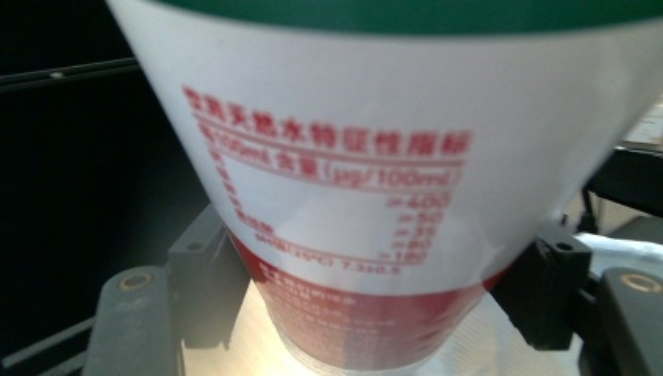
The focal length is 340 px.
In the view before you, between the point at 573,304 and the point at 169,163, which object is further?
the point at 169,163

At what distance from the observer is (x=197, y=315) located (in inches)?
2.87

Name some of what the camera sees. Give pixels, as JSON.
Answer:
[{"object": "bottle", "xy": [376, 195]}]

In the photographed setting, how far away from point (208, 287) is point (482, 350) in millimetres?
222

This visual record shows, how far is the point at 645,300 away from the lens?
2.38 inches

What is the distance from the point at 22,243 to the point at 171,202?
0.412 meters

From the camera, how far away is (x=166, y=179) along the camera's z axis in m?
1.167

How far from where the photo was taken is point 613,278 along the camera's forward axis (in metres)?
0.065

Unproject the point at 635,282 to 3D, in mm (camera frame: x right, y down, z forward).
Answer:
(58, 18, 64)

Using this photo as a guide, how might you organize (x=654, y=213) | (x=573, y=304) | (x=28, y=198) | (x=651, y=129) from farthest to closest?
(x=651, y=129) > (x=28, y=198) > (x=654, y=213) > (x=573, y=304)

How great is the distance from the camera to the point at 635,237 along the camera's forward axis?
0.922 m

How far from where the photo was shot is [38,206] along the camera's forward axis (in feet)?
3.241

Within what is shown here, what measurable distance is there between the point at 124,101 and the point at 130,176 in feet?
0.783

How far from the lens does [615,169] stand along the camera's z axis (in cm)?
75.7

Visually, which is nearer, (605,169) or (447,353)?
(447,353)

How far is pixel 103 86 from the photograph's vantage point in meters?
1.010

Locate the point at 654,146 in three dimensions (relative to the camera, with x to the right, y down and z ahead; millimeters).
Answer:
(1040, -132, 1087)

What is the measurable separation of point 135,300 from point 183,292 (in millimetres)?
11
